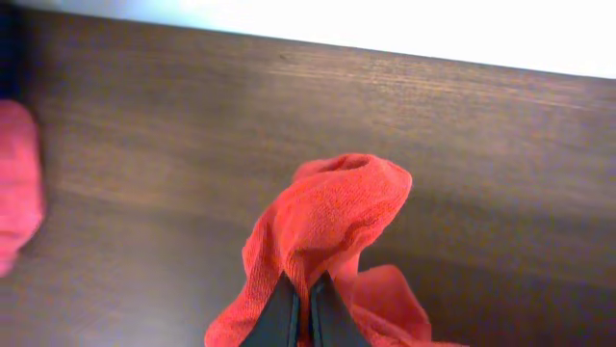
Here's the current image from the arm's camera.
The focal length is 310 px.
What's nearer the camera in this picture, the surface at (62, 175) or the surface at (295, 285)? Answer: The surface at (295, 285)
Give me the range from the camera to the surface at (23, 100). [centimetres] Roughly is fine. Answer: Approximately 26 centimetres
Does the surface at (78, 17) fall at a range of less than 20 centimetres from the camera? Reply YES or NO. Answer: NO
Can you estimate how far the surface at (62, 175) is from the surface at (78, 17) (centimetres)? Roughly is fine. Answer: Approximately 14 centimetres
How far is the surface at (600, 308) from me, looking through this camera (centimetres)? Roughly is fine. Answer: Approximately 20 centimetres
Is the gap between the camera and the surface at (587, 332) smaller than 30 centimetres? Reply YES or NO. Answer: YES
how far is it the surface at (23, 100) to the surface at (600, 308)
[centimetres] Roughly is fine. Answer: Approximately 46 centimetres
